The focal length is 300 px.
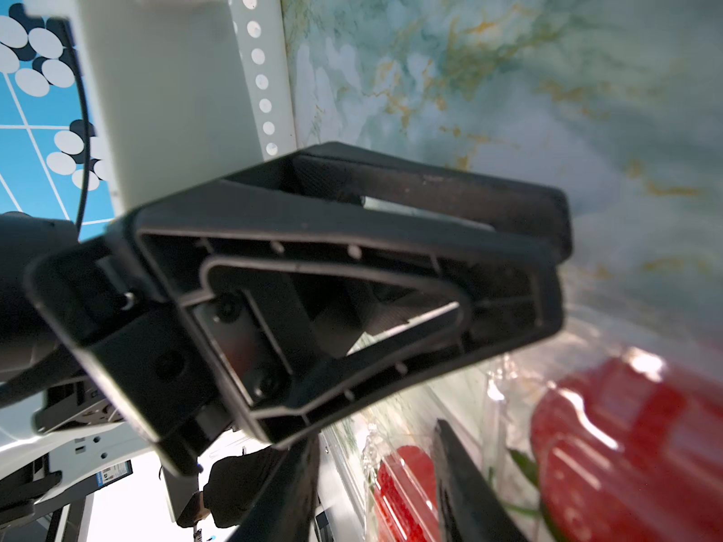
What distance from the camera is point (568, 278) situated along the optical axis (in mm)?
78

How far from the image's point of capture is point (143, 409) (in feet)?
0.27

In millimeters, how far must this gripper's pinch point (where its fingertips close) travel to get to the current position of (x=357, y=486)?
331

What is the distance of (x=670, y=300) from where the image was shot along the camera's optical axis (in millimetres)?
60

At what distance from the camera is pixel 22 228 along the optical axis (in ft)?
0.40

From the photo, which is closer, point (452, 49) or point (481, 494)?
point (481, 494)

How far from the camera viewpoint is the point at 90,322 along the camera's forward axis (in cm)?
7.7

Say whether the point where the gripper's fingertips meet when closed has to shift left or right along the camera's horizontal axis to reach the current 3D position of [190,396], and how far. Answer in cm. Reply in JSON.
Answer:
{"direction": "left", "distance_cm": 5.3}

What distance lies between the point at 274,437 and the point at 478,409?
82mm

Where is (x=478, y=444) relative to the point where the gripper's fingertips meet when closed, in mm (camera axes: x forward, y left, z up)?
(32, -47, -19)

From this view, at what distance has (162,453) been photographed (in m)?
0.09

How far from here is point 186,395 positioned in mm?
90

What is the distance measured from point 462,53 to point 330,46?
10.0cm

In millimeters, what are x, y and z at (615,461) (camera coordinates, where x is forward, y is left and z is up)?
(78, -66, -46)

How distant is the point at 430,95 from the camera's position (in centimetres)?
10.4

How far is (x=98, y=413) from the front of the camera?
192 millimetres

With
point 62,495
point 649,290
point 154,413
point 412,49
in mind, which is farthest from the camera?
point 62,495

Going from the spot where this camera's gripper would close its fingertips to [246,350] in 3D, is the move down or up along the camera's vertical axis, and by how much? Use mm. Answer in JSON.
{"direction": "up", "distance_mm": 29}

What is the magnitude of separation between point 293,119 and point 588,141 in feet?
0.74

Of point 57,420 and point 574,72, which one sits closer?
point 574,72

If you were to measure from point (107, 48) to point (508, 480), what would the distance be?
183mm

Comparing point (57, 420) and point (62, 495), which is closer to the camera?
point (57, 420)

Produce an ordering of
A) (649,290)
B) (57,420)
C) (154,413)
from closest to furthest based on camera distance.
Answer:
(649,290) < (154,413) < (57,420)

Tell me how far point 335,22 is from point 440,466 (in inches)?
7.25

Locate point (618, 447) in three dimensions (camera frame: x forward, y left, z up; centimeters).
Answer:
(7.6, -6.6, -4.2)

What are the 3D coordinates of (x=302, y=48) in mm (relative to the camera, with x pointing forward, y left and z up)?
(196, 38, 136)

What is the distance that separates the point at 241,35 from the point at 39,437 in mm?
270
